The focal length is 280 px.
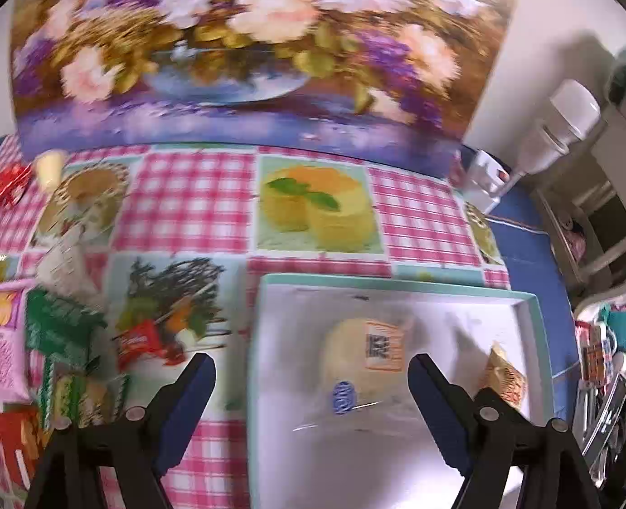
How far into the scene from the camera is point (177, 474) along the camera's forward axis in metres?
0.126

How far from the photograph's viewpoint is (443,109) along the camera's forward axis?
0.261 meters

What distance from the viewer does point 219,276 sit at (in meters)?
0.205

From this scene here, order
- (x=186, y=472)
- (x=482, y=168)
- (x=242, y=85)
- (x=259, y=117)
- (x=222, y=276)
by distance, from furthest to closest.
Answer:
1. (x=482, y=168)
2. (x=259, y=117)
3. (x=242, y=85)
4. (x=222, y=276)
5. (x=186, y=472)

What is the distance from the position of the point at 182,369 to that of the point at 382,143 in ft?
0.966

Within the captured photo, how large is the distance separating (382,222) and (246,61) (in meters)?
0.208

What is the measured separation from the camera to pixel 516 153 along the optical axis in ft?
1.351

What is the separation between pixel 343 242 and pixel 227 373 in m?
0.144

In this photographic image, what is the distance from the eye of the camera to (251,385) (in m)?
0.146

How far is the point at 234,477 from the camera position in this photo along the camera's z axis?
0.135 metres

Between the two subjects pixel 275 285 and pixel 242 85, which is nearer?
pixel 275 285

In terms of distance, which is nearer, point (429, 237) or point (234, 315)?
point (234, 315)

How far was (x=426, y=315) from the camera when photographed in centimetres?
22.3

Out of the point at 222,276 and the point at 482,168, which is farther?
the point at 482,168

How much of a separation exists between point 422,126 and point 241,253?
24.0 centimetres

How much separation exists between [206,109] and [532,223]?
495 millimetres

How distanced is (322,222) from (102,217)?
0.687 ft

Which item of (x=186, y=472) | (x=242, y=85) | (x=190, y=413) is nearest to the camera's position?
(x=190, y=413)

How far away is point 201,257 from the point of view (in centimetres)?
20.8

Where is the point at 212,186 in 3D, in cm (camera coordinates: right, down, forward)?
(-9.3, -6.5, 24.5)

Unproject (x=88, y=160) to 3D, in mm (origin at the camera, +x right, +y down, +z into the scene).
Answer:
(-259, -118, 234)

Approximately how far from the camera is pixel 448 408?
0.069 metres

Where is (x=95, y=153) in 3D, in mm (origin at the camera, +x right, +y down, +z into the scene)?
(-255, -128, 240)
